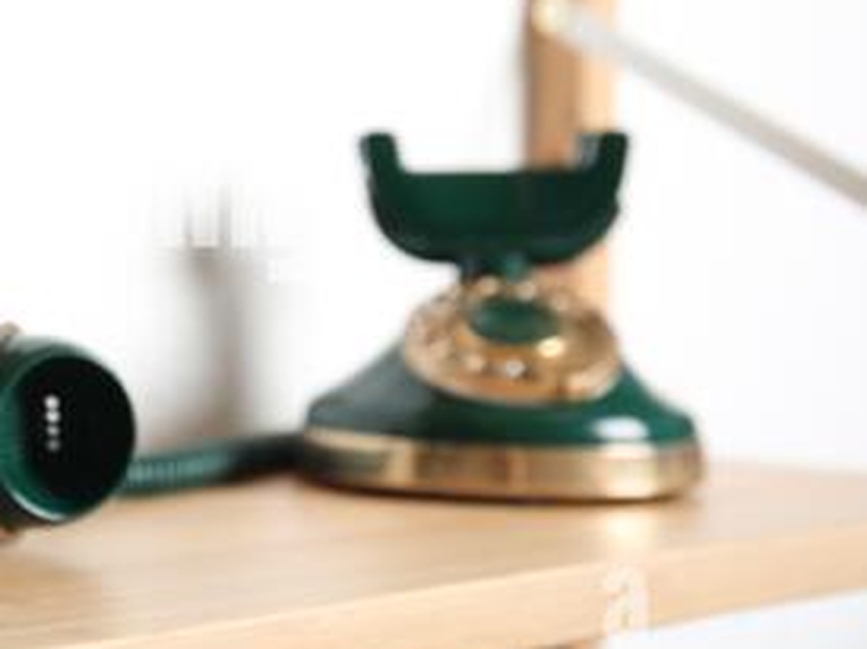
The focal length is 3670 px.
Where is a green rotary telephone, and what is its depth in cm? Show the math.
Pixel: (501, 349)
Edge pixels: (479, 172), (520, 498)
Apparent size = √((520 - 479)² + (498 - 172)²) = 329 px
Real size ≈ 15.9 cm
Distance from the camera = focal length × real size / apparent size = 3670 × 15.9 / 329 = 177.4 cm
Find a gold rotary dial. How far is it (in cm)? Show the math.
Pixel: (511, 343)
Edge pixels: (406, 333), (618, 356)
Apparent size = √((618 - 406)² + (356 - 333)²) = 213 px
Real size ≈ 10.4 cm
Distance from the camera = focal length × real size / apparent size = 3670 × 10.4 / 213 = 179.2 cm
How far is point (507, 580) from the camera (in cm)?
149.9
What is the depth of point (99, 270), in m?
1.81
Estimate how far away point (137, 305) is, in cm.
182.7
